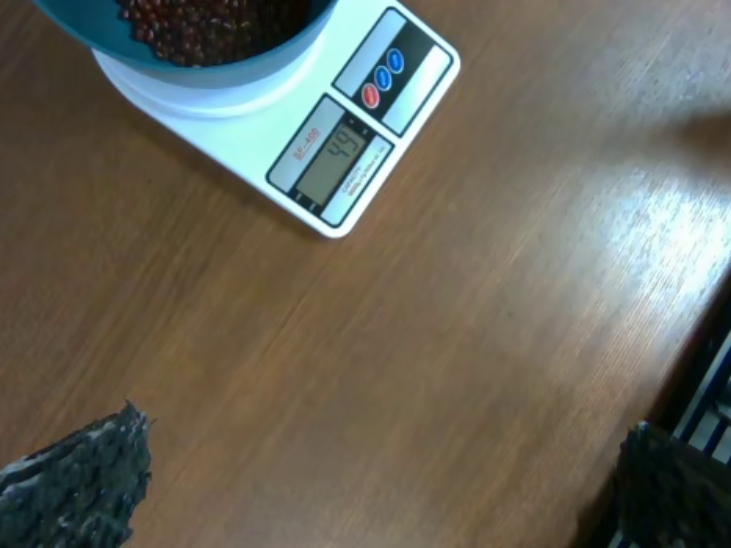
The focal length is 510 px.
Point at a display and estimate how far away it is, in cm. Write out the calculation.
Pixel: (320, 180)
Endpoints: (309, 196), (354, 132)
Size in the image = √((354 − 309)² + (196 − 132)²) = 78 px
Physical size ≈ 5.0 cm
Distance from the camera = focal length × physical size / size in the image = 510 × 5.0 / 78 = 32.7 cm
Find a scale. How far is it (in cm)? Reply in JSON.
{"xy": [309, 130], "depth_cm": 31.8}
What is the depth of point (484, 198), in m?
0.355
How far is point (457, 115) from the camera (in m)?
0.355
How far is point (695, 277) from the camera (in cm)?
37.6
